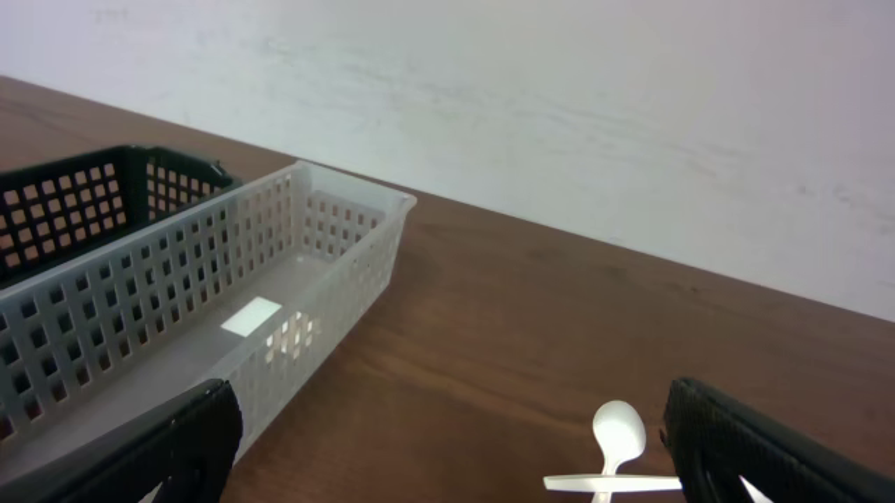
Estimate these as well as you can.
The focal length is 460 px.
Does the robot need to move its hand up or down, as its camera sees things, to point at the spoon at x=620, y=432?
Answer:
down
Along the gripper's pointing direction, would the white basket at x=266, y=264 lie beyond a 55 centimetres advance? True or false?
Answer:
false
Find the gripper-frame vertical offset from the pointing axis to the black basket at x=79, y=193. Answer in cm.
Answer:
down by 3.7
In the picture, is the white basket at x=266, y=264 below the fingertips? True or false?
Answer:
false
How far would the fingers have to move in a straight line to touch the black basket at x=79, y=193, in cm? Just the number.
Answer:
39.9
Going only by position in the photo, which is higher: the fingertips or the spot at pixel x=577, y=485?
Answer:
the fingertips
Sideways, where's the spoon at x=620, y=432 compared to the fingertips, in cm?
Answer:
right by 12.6
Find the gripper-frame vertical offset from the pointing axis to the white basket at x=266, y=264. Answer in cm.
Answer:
down by 11.2
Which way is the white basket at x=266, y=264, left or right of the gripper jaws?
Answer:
left
